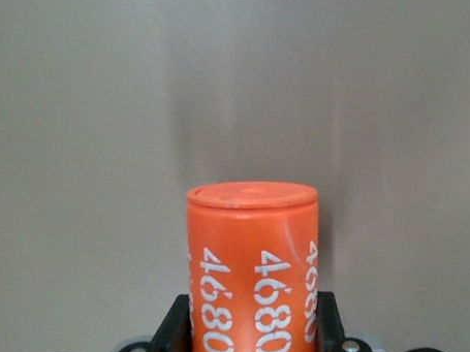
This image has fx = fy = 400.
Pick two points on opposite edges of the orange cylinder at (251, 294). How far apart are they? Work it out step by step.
Physical size ≈ 4.2 cm
Endpoints: (189, 294), (316, 294)
Size in pixels = 316 − 189 = 127 px
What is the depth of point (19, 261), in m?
0.197
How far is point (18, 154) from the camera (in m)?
0.192
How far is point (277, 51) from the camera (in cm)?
18.8
